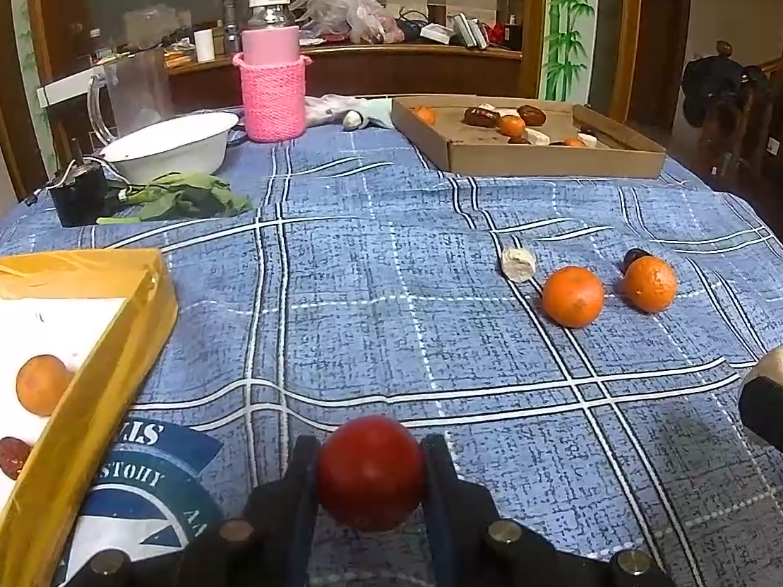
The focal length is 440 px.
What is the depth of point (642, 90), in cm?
329.9
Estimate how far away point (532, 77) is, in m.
0.803
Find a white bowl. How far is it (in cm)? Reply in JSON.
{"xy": [167, 150], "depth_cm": 33.6}
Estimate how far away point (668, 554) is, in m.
0.124
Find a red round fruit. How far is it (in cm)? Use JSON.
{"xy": [370, 472], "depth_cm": 10.0}
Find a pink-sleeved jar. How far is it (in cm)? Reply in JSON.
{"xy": [271, 83], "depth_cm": 43.3}
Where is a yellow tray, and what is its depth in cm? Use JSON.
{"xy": [90, 401], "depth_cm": 15.4}
